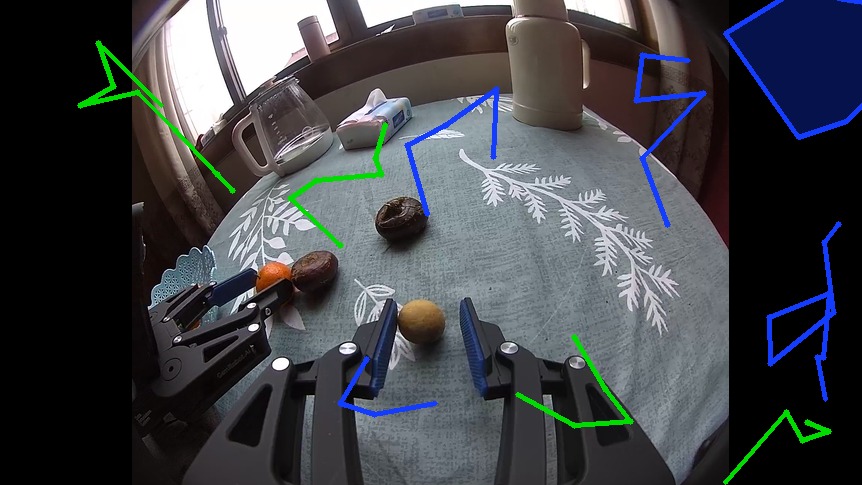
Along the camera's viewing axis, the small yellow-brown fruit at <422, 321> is 11 cm out.
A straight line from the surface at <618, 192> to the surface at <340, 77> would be 68 cm long.
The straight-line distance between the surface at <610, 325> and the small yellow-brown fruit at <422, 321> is 12 cm.
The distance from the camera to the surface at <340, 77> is 48 cm.
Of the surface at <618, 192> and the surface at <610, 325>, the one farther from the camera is the surface at <618, 192>.
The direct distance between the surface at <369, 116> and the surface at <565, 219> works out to 33 cm.
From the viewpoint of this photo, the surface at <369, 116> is 32 cm away.
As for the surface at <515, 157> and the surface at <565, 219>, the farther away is the surface at <515, 157>.
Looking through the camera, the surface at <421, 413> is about 10 cm away.
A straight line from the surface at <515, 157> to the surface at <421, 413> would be 25 cm long.
